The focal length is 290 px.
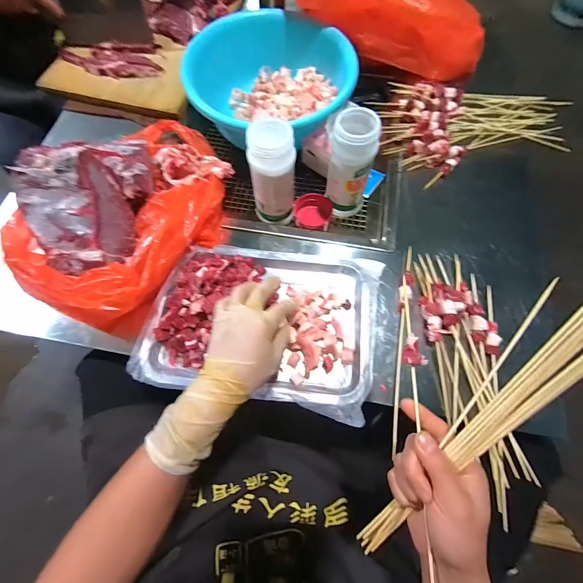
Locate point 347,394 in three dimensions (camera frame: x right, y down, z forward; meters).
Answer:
(0.071, 0.131, 0.365)

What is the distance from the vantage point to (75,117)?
1.823 ft

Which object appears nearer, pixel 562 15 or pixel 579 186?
pixel 579 186

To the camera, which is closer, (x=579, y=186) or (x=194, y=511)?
(x=194, y=511)

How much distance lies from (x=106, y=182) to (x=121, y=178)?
3.2 centimetres

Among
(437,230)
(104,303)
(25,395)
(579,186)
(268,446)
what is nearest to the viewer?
(104,303)

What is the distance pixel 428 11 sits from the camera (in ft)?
1.634

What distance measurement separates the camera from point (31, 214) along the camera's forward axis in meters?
0.390

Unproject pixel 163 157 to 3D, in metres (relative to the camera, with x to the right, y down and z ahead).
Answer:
(-0.203, -0.213, 0.455)

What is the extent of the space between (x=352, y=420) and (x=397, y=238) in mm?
289

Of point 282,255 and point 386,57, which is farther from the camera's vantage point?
point 386,57

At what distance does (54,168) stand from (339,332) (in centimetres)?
43.0

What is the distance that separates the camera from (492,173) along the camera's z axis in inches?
20.47

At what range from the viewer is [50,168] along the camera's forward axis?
365 millimetres

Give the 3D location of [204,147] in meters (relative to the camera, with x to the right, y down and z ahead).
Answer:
(-0.154, -0.256, 0.508)

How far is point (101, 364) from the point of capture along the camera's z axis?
1.490 ft

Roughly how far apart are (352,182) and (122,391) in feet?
1.591

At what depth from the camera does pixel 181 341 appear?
1.198ft

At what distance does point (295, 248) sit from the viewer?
469 millimetres

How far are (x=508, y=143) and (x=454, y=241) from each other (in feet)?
0.741

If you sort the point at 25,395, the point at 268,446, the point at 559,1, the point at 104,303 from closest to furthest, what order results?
the point at 104,303, the point at 268,446, the point at 25,395, the point at 559,1

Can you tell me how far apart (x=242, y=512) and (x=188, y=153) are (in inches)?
21.40

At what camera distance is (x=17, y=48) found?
2.475 ft
